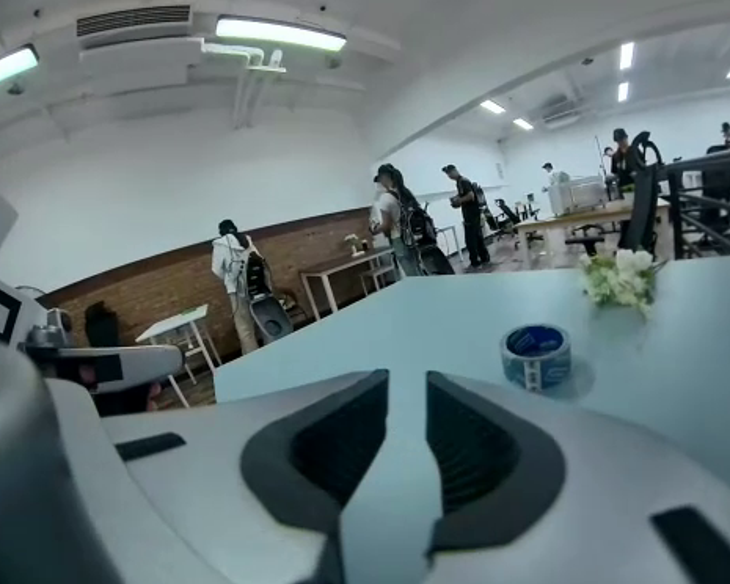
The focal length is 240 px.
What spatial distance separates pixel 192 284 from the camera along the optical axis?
252.4 centimetres

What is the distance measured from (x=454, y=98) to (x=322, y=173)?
202.7 cm

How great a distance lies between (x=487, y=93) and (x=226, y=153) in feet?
10.167

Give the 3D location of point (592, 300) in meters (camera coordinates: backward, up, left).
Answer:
(-0.327, -0.031, -0.421)

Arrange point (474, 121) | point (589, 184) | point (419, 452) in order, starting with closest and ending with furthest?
point (419, 452)
point (589, 184)
point (474, 121)

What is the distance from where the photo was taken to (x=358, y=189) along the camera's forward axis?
3.471 m

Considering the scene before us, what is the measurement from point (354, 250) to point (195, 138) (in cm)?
259.7

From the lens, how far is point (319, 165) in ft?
10.234

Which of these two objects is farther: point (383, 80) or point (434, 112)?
point (383, 80)

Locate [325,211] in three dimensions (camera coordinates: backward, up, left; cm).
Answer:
(-325.8, 113.4, 57.8)

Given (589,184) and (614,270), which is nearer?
(614,270)

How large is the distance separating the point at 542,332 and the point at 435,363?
0.172 m

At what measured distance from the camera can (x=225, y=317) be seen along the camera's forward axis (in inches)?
107.65

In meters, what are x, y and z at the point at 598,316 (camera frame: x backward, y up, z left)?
(-0.289, -0.056, -0.390)

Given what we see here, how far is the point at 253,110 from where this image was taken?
2.176m

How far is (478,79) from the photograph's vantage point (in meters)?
1.662

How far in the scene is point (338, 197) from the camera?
10.878 feet

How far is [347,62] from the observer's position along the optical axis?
224.9 cm

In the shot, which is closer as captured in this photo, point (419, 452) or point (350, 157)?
point (419, 452)

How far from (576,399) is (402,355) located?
0.954ft

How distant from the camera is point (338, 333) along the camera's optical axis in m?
0.642

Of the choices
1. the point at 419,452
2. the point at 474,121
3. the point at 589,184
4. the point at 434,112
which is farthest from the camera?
the point at 474,121

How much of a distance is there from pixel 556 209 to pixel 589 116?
4805 millimetres
